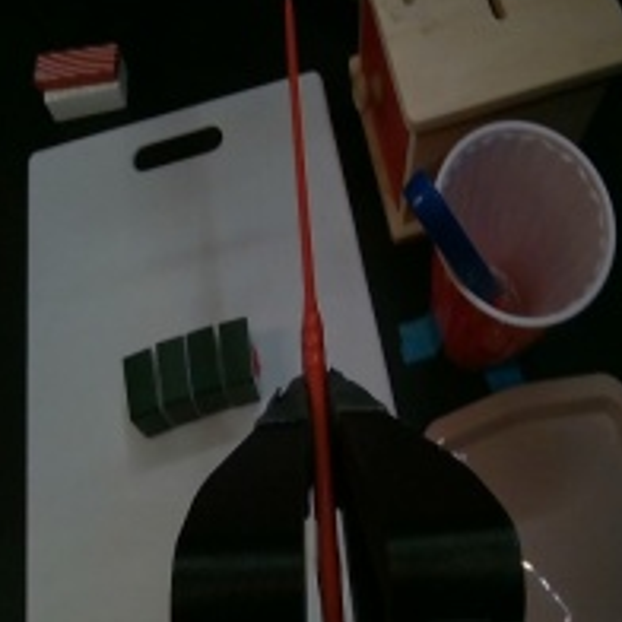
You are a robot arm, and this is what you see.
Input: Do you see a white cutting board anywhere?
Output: Yes.
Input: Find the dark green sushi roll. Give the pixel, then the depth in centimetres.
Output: column 201, row 376, 33.4cm
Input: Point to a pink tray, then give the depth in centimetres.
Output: column 591, row 461, 33.5cm
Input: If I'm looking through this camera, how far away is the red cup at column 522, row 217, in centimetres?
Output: The camera is 33.9cm from the red cup at column 522, row 217.
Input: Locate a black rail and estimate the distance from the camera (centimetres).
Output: I can't spot any black rail.
